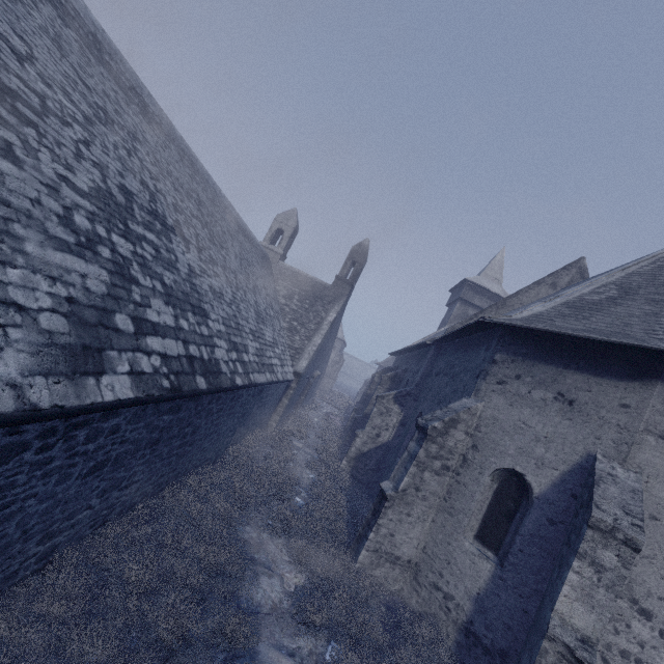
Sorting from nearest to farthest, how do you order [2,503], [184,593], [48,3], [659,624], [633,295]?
[2,503] < [184,593] < [659,624] < [48,3] < [633,295]

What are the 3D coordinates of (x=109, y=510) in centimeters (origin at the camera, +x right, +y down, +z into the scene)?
(-360, 290, 537)

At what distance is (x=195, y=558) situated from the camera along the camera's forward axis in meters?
5.74

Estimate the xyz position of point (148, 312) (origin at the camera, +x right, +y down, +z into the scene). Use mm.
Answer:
(-2930, -307, 5312)

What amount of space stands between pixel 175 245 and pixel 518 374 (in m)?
8.74

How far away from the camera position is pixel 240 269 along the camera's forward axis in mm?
12984

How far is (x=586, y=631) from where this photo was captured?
16.6ft

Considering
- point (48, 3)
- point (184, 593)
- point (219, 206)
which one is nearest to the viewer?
point (184, 593)

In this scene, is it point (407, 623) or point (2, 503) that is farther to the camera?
point (407, 623)

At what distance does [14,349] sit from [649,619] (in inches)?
398

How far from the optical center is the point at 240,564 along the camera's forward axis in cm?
609

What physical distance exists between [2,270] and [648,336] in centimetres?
1014

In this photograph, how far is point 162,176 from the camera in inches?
338

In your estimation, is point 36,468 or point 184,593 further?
point 184,593

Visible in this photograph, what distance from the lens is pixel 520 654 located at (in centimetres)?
603

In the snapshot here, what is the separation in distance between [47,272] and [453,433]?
8349 millimetres

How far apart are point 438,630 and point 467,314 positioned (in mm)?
23762

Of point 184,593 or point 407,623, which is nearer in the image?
point 184,593

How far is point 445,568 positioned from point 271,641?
431 cm

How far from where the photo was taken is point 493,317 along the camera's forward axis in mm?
8867

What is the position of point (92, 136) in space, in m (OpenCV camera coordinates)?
(-4.24, -3.47, 5.88)

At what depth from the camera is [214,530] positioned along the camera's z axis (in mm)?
6801

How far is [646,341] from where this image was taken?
6367mm
